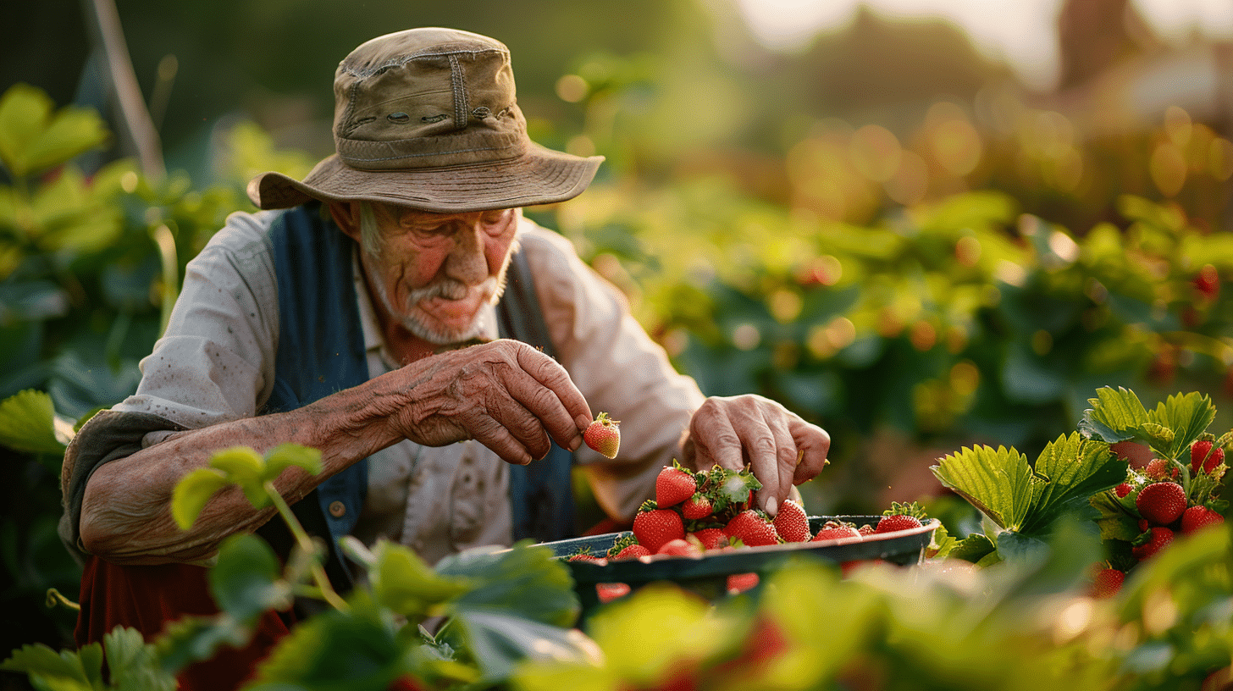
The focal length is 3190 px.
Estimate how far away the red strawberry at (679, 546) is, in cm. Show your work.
Opposite edges: (658, 549), (702, 551)
True size ≈ 3.1 cm
Size in pixels = √((702 - 658)² + (551 - 549)²) = 44 px
Distance = focal length × true size / size in pixels = 3190 × 3.1 / 44 = 224.8 cm
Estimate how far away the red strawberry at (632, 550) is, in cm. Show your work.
Opposite edges: (614, 556), (651, 554)
True size ≈ 2.8 cm
Size in pixels = √((651 - 614)² + (556 - 554)²) = 37 px
Distance = focal length × true size / size in pixels = 3190 × 2.8 / 37 = 241.4 cm
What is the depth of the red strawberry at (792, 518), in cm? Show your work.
Opposite edges: (792, 500), (792, 542)
True size ≈ 3.2 cm
Size in pixels = 542 - 500 = 42 px
Distance = focal length × true size / size in pixels = 3190 × 3.2 / 42 = 243.0 cm
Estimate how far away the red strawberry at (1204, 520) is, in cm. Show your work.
Opposite edges: (1181, 530), (1223, 516)
True size ≈ 3.3 cm
Size in pixels = √((1223 - 1181)² + (530 - 516)²) = 44 px
Distance = focal length × true size / size in pixels = 3190 × 3.3 / 44 = 239.2 cm
